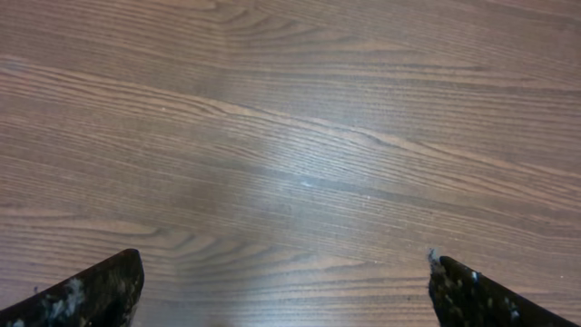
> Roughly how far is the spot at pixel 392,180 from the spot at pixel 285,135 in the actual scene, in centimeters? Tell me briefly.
Around 14.8 centimetres, point to point.
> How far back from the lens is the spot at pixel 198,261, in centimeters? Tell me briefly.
I'd estimate 34.5 centimetres.
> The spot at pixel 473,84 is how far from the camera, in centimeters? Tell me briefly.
Approximately 39.7 centimetres.
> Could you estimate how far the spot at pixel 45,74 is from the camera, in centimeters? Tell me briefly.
The camera is 34.0 centimetres from the spot at pixel 45,74.
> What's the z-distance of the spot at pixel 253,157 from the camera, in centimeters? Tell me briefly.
Approximately 35.9 centimetres.
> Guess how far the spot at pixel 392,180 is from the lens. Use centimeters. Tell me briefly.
Around 37.6 centimetres.
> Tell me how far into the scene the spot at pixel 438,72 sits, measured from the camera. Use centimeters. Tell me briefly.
I'd say 39.3 centimetres.
